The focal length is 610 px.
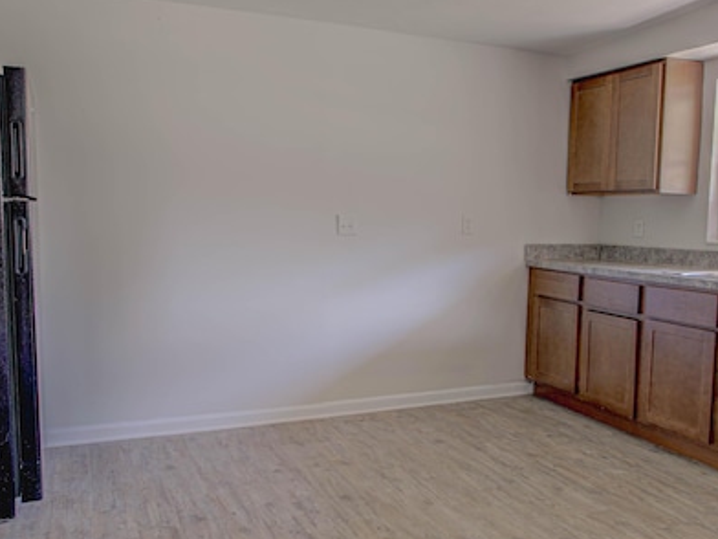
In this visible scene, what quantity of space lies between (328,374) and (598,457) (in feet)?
4.92

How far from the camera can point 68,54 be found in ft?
9.67

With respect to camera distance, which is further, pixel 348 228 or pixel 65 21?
pixel 348 228

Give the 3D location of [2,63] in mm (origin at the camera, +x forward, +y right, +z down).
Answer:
(2855, -1683, -973)

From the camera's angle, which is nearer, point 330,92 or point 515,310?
point 330,92

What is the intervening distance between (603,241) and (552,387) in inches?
42.5

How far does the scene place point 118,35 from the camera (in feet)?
9.92

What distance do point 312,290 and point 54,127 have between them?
157 centimetres

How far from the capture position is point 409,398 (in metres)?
3.83

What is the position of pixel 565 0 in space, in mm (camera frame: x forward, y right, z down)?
(3039, 1017, -1327)

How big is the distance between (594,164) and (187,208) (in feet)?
8.22

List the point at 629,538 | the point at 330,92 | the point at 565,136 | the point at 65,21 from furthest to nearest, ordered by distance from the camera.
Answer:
the point at 565,136
the point at 330,92
the point at 65,21
the point at 629,538

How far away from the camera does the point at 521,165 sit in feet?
13.2

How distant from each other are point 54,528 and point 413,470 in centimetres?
151

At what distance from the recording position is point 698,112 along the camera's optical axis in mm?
3498

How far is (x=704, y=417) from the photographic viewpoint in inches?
115

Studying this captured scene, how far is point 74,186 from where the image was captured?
2.99 meters

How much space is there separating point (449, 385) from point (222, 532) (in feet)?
6.63

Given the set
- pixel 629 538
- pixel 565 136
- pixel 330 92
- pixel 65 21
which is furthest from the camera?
pixel 565 136

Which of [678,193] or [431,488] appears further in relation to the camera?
[678,193]

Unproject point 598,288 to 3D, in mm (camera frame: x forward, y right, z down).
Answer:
(3529, 1364, 110)

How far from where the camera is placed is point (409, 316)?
380 centimetres

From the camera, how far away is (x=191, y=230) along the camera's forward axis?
10.6ft
